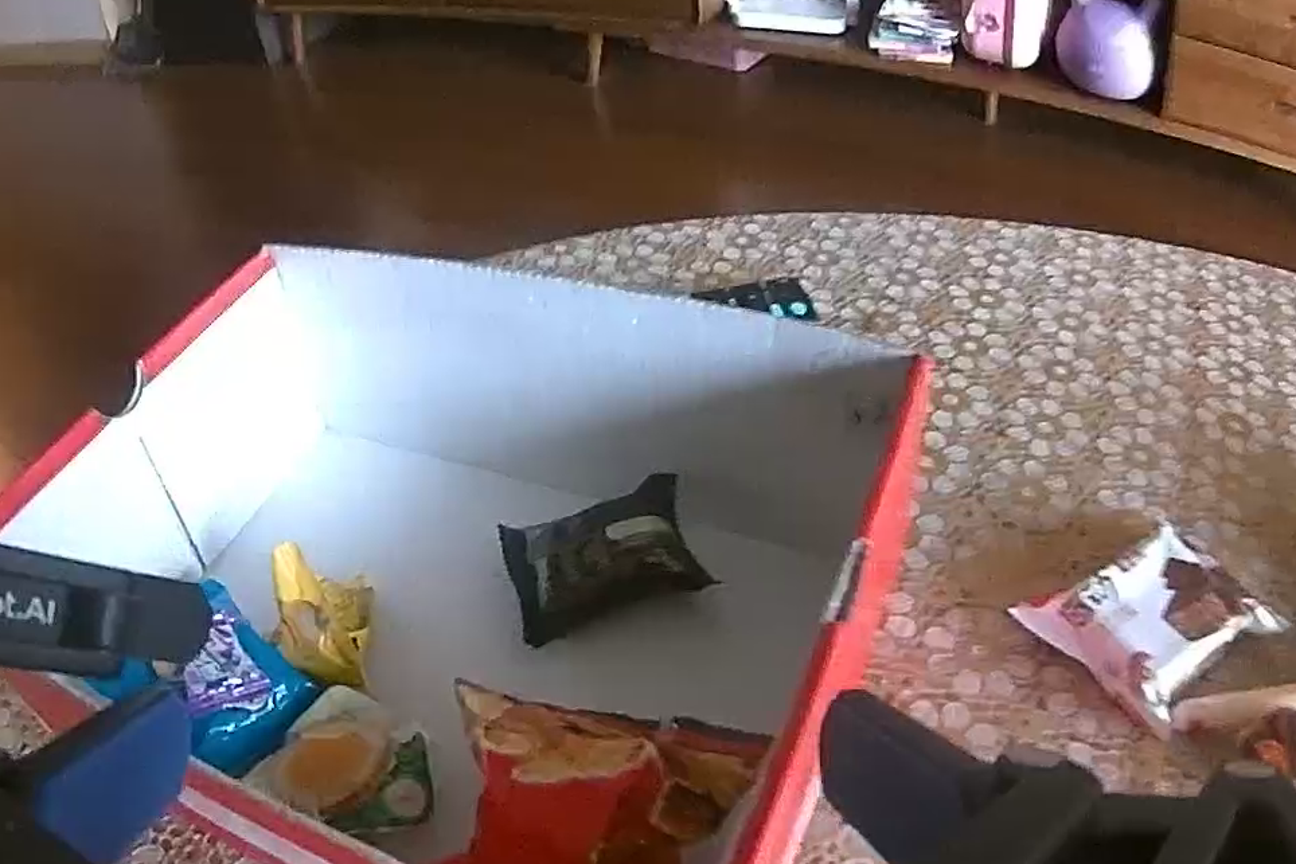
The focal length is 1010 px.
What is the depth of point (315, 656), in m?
0.359
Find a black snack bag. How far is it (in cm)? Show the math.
Pixel: (615, 554)
Edge pixels: (516, 587), (678, 530)
Size in pixels = sqrt((678 - 516)^2 + (587 - 530)^2) = 172 px
Real size: about 6.4 cm
Distance from the camera = focal length * real size / size in pixels = 1010 * 6.4 / 172 = 37.6 cm
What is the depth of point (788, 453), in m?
0.358
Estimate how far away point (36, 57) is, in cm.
293.6
